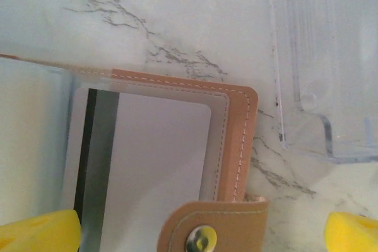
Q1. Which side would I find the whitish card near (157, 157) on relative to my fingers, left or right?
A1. Left

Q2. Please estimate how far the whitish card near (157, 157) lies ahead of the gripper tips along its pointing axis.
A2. 0.9 centimeters

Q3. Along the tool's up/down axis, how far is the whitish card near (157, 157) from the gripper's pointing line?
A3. 2.3 centimeters up

